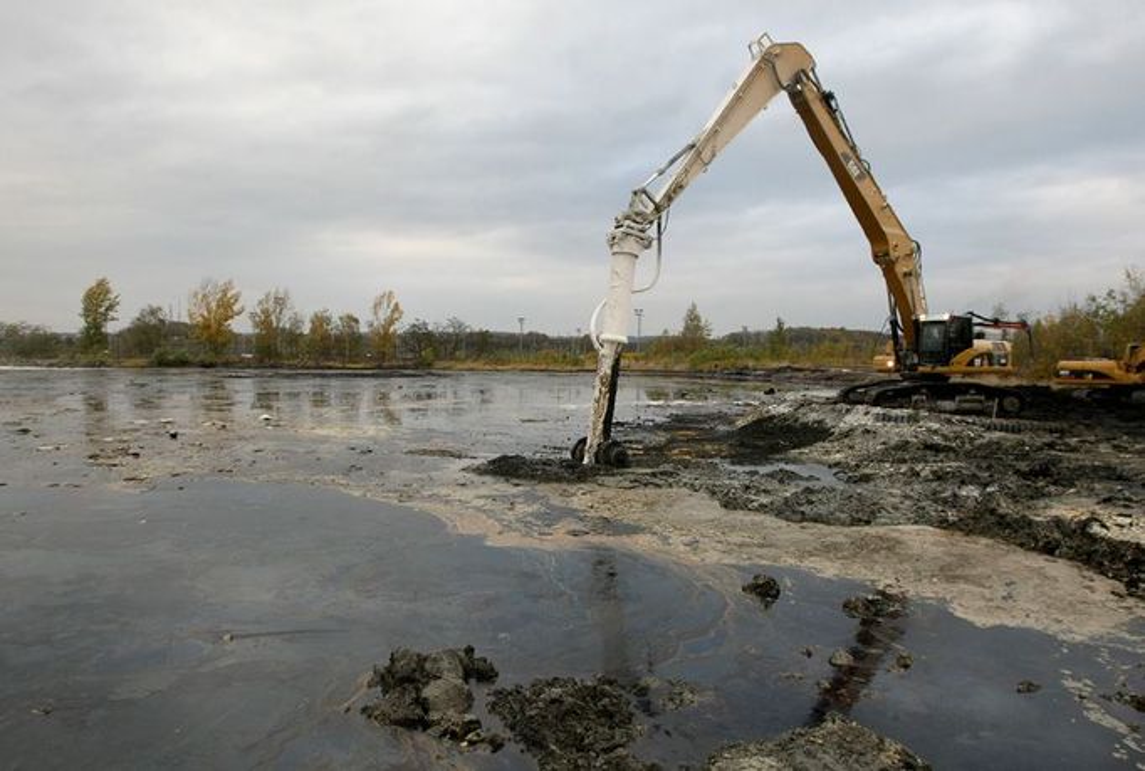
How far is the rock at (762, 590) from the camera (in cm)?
611.7
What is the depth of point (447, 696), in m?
4.129
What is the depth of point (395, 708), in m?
4.027
